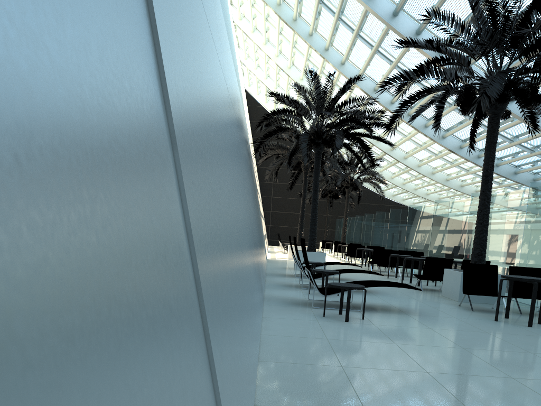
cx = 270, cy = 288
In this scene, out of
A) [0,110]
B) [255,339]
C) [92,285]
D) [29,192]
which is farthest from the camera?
[255,339]

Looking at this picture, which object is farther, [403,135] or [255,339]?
[403,135]

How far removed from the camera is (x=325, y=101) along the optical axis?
14937 mm

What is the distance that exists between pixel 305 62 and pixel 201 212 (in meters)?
24.9

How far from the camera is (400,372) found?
4.34 metres

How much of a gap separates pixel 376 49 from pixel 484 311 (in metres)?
13.1

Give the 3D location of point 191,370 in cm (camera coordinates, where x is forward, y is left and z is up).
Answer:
(146, 25, -26)

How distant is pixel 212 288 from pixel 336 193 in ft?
117

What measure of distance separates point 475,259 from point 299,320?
5.75 metres

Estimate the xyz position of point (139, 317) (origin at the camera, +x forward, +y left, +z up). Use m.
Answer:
(1.01, 0.29, -0.06)

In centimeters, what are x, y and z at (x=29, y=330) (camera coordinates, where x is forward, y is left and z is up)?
(57, 30, -5)

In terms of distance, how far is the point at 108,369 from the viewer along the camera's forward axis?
2.60ft

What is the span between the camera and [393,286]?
25.2ft

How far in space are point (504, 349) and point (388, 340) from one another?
1.41 metres

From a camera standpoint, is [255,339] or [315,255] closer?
[255,339]

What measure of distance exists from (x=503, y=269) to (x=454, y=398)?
9.09 m

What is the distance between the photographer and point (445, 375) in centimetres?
434

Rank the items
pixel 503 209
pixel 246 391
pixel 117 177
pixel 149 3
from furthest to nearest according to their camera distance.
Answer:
pixel 503 209 → pixel 246 391 → pixel 149 3 → pixel 117 177

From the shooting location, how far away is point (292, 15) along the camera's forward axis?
67.9 feet

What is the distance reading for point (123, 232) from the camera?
3.25 feet

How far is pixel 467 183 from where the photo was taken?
26728 mm

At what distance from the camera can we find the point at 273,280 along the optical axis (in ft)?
38.2

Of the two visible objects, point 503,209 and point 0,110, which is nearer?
point 0,110
